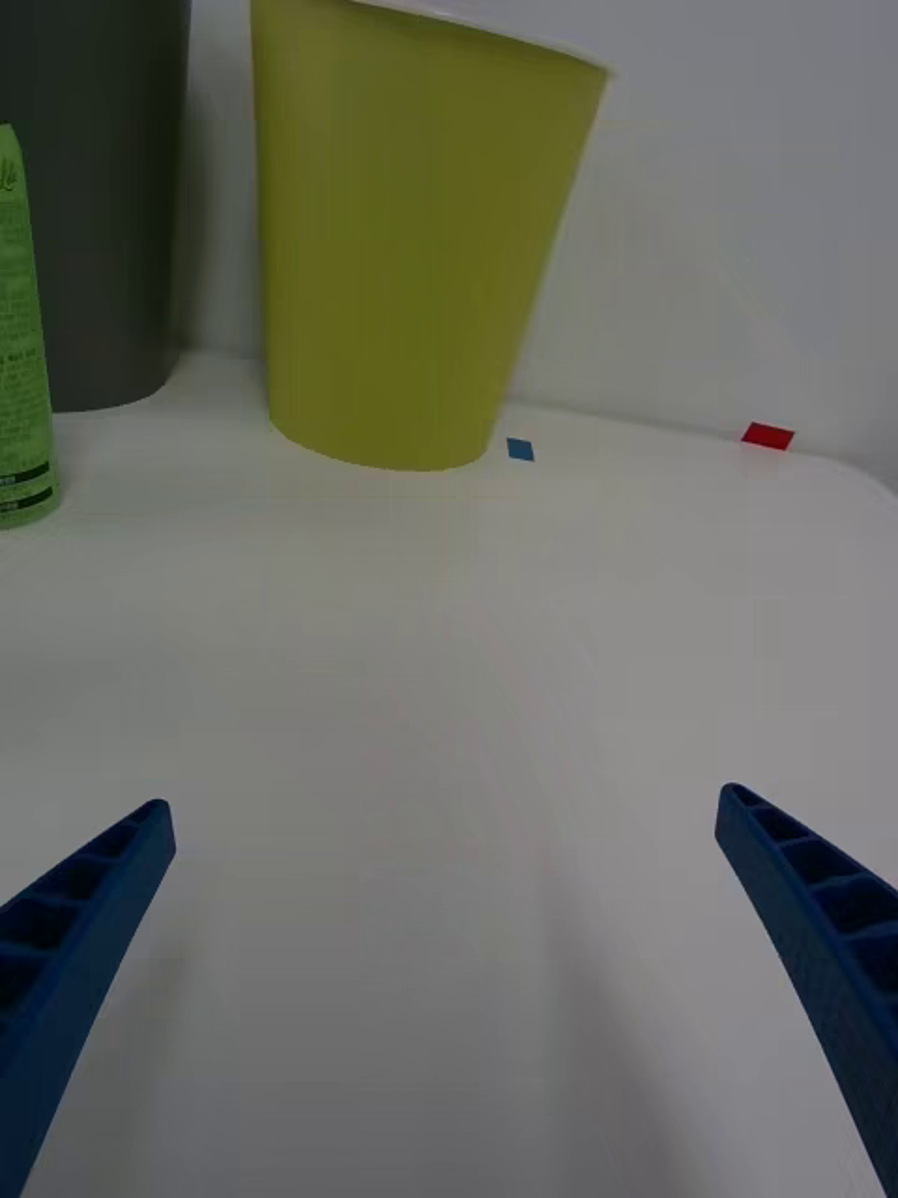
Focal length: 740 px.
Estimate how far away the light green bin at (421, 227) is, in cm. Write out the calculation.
True size: about 23.2 cm
Opposite edges: (312, 450), (435, 16)
Apparent size = sqrt((435 - 312)^2 + (450 - 16)^2) = 451 px
Depth = focal length * true size / apparent size = 740 * 23.2 / 451 = 38.1 cm
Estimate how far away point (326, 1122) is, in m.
0.168
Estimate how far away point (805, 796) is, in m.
0.287
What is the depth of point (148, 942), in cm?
19.4
